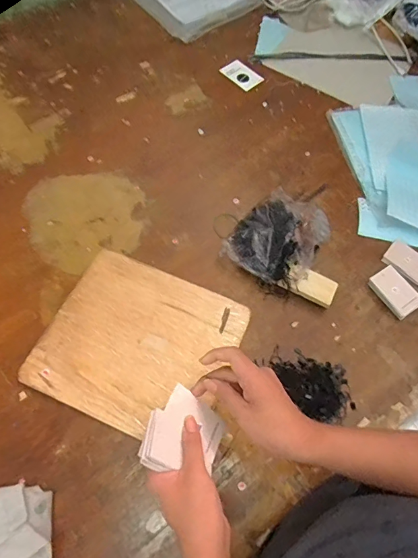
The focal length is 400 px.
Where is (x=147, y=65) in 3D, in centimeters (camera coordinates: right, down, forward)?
(-14.2, -49.1, 89.2)

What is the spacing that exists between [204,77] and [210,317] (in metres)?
0.569

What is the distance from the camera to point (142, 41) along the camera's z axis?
0.929 meters

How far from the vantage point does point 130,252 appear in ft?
2.306

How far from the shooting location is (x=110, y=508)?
0.549 m

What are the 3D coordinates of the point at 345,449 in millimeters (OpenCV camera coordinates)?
(133, 165, 390)

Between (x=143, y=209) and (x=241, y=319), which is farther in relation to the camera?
(x=143, y=209)

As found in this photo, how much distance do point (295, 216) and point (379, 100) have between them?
428 millimetres

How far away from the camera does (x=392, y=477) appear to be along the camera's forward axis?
0.372 m

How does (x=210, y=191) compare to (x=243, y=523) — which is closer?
(x=243, y=523)

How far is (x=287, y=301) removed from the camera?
2.217 ft

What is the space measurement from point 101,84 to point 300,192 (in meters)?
0.497

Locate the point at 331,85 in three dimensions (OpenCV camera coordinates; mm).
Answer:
(287, -451, 905)

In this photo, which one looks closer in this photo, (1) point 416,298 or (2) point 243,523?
(2) point 243,523

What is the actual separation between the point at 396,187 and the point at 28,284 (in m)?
0.691

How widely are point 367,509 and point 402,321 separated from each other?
0.396 metres

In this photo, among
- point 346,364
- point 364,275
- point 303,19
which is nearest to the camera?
point 346,364

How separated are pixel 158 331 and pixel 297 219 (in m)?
0.303

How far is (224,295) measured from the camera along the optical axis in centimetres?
67.7

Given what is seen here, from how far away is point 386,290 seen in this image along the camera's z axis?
66.9 centimetres

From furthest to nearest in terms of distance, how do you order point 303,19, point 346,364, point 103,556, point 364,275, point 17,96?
point 303,19
point 17,96
point 364,275
point 346,364
point 103,556

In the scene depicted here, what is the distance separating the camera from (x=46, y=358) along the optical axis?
2.012 feet

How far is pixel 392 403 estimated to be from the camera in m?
0.612
